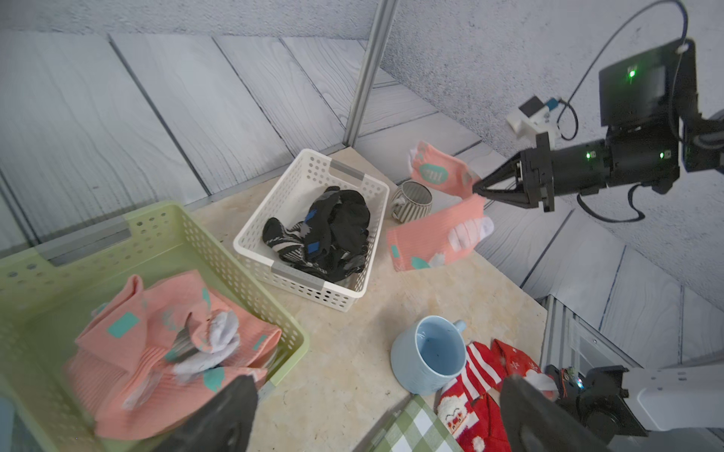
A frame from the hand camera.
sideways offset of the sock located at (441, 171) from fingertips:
right 11.1 centimetres
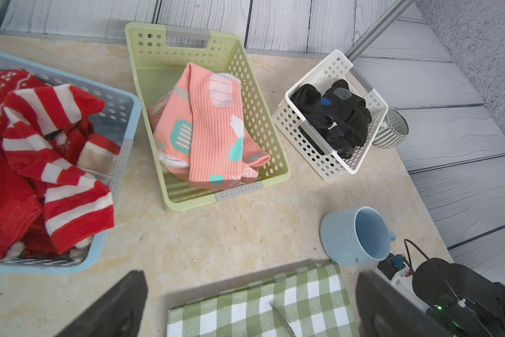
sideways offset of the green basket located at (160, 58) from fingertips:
left 15.9 centimetres
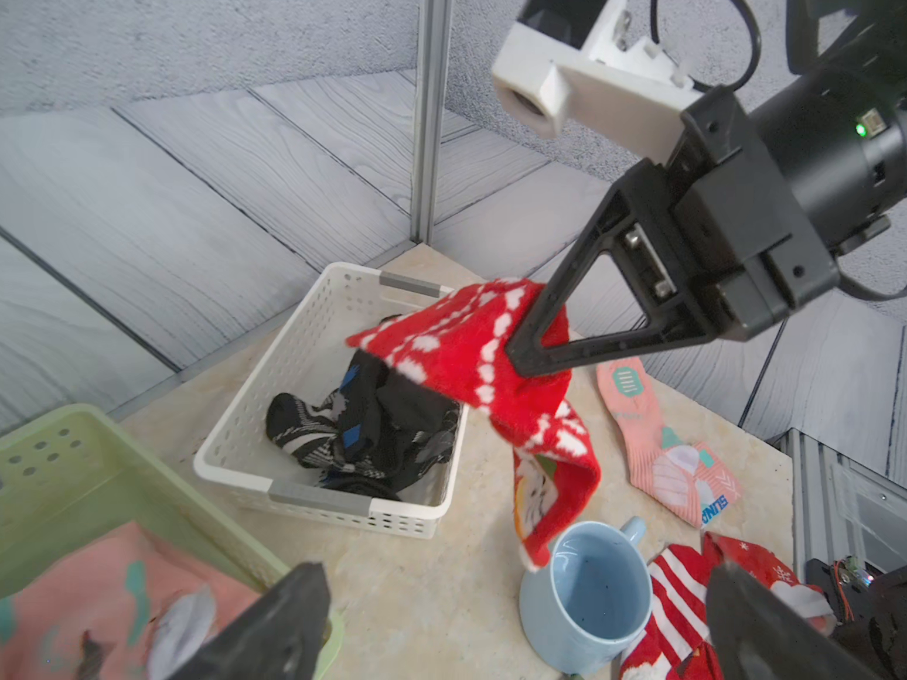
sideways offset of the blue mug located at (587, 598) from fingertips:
right 7.8 centimetres
